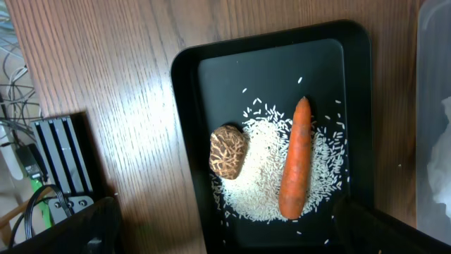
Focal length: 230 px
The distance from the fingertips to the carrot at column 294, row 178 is 174 mm.
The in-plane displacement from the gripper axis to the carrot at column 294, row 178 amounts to 75 mm to the right and 89 mm down.
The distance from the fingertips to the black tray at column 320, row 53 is 207 mm.
